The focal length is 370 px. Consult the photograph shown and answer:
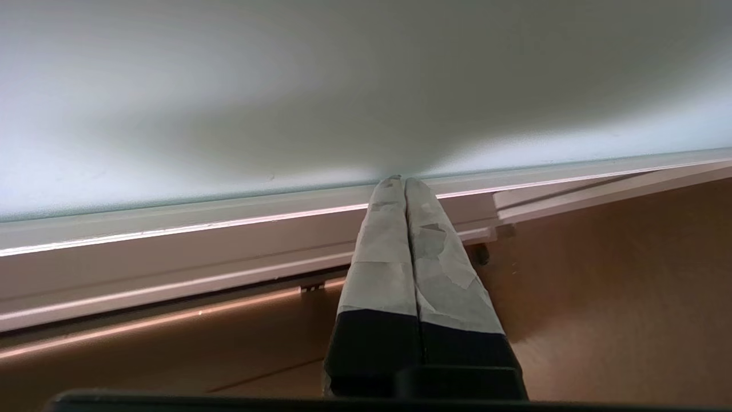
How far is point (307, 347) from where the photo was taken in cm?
98.7

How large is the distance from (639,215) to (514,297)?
1.206ft

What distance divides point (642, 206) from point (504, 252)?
1.146ft

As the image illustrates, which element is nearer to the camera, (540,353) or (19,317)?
(19,317)

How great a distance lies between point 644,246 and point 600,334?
0.206 metres

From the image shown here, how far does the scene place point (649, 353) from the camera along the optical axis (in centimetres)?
65.5

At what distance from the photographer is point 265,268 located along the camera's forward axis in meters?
0.623

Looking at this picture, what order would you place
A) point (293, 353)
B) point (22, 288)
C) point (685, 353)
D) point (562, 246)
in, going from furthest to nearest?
point (293, 353) → point (562, 246) → point (685, 353) → point (22, 288)

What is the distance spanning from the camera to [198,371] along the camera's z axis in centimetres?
87.4

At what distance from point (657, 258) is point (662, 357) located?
0.568ft

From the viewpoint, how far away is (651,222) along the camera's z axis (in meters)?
0.626

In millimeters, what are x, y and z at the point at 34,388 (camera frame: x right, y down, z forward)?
(-734, 392, 798)

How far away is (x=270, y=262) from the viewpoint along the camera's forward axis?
2.066ft

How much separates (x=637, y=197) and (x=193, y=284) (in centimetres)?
75.9

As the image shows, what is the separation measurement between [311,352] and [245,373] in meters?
0.171

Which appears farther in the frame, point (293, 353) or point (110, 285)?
point (293, 353)

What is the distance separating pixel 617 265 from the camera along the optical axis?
27.03 inches

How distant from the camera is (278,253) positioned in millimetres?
640

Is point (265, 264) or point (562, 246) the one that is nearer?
point (265, 264)

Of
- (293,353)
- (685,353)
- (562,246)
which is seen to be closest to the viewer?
(685,353)

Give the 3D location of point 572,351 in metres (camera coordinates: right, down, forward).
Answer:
(0.435, 0.309, 0.797)

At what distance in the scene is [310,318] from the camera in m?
1.163

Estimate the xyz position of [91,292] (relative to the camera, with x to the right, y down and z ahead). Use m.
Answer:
(-0.400, 0.119, 0.522)
